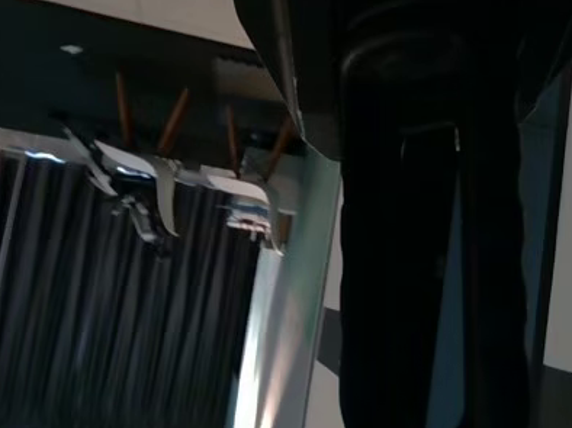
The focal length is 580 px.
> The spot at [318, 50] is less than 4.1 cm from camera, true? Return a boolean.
false
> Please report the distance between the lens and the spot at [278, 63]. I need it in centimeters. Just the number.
7.5
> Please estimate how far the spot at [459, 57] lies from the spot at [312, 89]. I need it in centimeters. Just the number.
2.1
